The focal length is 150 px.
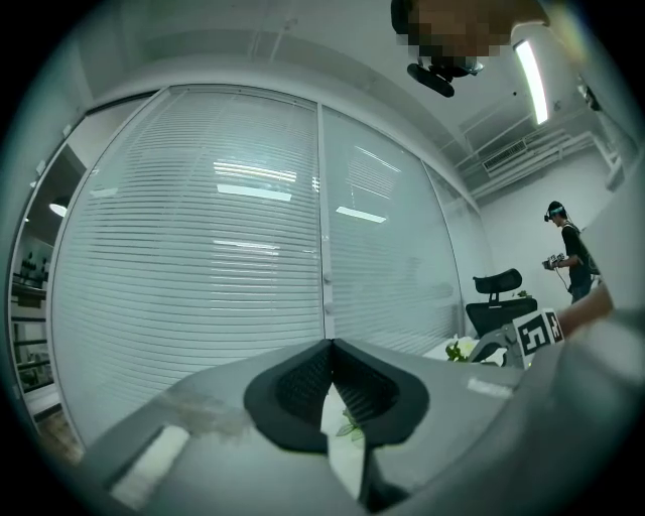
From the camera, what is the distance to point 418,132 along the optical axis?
1.602 m

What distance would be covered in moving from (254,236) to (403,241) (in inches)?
26.45

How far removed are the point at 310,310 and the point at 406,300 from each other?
0.449m

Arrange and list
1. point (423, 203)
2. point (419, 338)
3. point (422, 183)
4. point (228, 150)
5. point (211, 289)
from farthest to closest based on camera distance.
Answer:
point (422, 183)
point (423, 203)
point (419, 338)
point (228, 150)
point (211, 289)

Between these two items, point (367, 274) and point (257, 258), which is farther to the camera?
point (367, 274)

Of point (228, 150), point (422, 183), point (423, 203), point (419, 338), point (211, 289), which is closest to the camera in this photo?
point (211, 289)

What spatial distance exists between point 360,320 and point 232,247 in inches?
19.10

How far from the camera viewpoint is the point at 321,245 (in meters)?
0.508

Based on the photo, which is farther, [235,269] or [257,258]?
[257,258]

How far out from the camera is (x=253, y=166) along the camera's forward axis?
0.499 meters

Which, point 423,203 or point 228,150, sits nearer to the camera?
point 228,150

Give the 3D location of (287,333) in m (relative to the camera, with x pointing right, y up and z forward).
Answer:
(-0.105, -0.215, 0.409)

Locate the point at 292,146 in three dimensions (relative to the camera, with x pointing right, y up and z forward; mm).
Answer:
(-144, 519, 600)

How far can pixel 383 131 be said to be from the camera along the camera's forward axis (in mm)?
1015

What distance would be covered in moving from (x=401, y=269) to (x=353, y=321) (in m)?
0.345

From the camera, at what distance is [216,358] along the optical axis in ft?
1.026

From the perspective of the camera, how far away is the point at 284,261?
0.461m

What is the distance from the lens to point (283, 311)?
42.1 centimetres

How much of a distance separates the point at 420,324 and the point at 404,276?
256 mm

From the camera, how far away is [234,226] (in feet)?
1.396

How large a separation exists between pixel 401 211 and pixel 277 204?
2.171ft

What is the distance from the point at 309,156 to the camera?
24.39 inches

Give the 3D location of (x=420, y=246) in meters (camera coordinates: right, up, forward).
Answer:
(0.543, 0.071, 0.770)
